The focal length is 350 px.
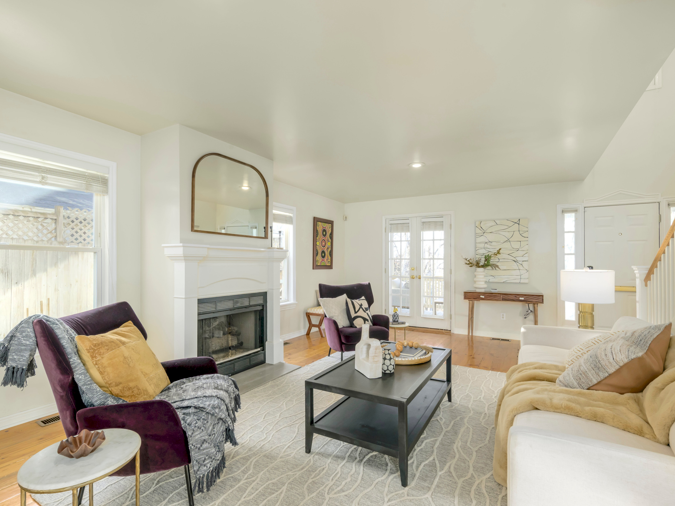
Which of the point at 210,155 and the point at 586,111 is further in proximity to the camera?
the point at 210,155

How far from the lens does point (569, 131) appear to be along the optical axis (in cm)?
304

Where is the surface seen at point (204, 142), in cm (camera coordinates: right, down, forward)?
(-122, -101, 317)

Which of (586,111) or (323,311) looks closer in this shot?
(586,111)

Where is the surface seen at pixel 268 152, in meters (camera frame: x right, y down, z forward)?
(-0.72, -1.05, 3.62)

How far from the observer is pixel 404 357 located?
2548 mm

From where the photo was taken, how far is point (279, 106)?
258cm

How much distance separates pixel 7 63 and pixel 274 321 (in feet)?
9.55

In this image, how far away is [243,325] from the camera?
3707mm

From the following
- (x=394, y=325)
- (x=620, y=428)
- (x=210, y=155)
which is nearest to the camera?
(x=620, y=428)

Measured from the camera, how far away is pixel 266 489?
1.78 m

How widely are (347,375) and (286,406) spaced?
839 millimetres

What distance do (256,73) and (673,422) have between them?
265 cm

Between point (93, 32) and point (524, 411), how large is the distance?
2853 millimetres

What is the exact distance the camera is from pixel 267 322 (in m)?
3.87

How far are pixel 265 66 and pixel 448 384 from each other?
2.62 metres

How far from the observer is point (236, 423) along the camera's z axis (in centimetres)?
251

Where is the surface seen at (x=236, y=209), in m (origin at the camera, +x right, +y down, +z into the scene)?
(-1.02, -0.44, 3.51)

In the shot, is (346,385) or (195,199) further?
(195,199)

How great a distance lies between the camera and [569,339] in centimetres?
286

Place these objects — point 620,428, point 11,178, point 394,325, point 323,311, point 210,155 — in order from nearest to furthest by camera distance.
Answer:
point 620,428, point 11,178, point 210,155, point 394,325, point 323,311

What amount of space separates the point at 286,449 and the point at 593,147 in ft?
12.8

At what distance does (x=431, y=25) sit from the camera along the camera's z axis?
1692 mm
